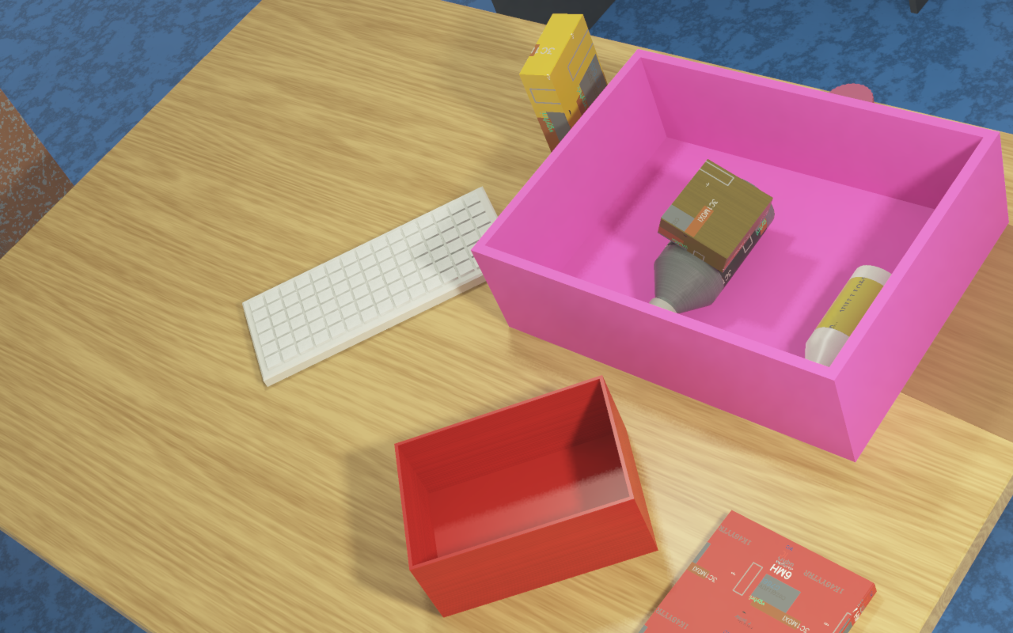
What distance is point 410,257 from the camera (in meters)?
1.605

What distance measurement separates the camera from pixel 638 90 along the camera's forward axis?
5.084 feet

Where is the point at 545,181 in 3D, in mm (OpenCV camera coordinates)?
(39, -135, 1473)

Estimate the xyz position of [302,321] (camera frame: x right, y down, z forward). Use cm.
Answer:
(-22.1, 0.6, 159.4)

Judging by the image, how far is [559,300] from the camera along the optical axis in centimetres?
139.5

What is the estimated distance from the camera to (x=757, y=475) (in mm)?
1304

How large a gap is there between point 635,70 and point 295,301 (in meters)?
0.447

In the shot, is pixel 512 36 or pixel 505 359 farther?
pixel 512 36

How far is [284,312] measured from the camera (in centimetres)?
161.3

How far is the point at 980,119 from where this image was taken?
8.360ft

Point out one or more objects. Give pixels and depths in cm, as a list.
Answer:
- bin [519, 492]: 137.2 cm
- box [715, 215]: 139.0 cm

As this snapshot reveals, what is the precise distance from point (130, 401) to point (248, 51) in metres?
0.591

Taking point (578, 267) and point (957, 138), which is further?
point (578, 267)

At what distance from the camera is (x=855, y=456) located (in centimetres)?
127.6

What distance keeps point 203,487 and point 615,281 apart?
472mm

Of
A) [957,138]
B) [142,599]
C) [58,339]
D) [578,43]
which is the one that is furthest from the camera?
[58,339]

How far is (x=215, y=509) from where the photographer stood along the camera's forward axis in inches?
58.43

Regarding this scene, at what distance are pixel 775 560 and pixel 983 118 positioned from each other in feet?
5.085
